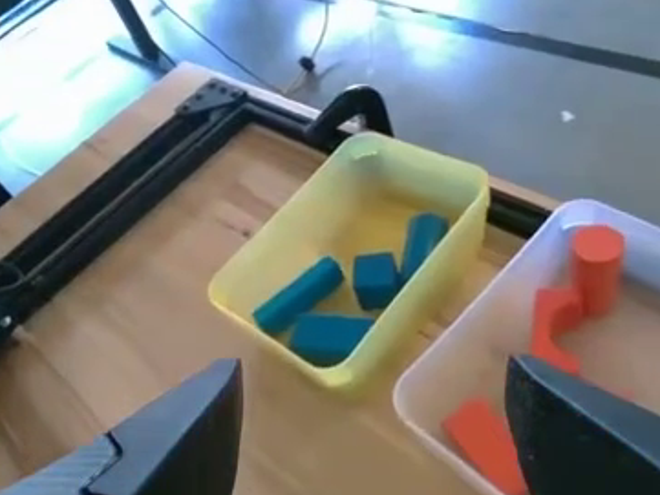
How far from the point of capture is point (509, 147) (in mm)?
1755

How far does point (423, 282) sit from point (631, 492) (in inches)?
12.71

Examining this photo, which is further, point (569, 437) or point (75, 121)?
point (75, 121)

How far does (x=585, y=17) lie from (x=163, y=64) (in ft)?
5.160

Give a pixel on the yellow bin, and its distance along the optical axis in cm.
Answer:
(448, 196), 45.4 cm

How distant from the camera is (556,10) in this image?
2.145 m

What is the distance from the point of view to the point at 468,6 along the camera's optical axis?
2.313m

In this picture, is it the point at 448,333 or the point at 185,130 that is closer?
the point at 448,333

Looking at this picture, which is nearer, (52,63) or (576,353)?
(576,353)

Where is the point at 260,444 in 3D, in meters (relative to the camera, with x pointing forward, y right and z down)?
(0.401, -0.048, 0.136)

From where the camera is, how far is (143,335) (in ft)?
1.614

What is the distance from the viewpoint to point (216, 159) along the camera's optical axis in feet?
2.033

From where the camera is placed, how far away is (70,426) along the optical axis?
451 mm

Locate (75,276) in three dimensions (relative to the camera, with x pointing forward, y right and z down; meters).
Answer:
(0.560, -0.243, 0.028)

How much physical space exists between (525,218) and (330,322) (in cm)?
16.9

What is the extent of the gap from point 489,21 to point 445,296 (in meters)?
2.034

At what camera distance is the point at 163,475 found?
0.216 feet

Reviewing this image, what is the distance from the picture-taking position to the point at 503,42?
82.75 inches
